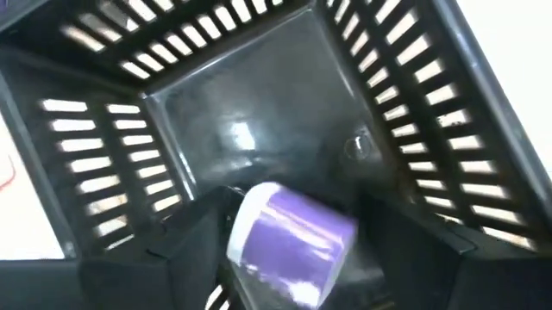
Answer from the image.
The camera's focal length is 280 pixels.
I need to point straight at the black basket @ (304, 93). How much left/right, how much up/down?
0.2 cm right, 3.7 cm up
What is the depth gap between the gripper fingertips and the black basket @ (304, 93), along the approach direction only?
3.4 cm
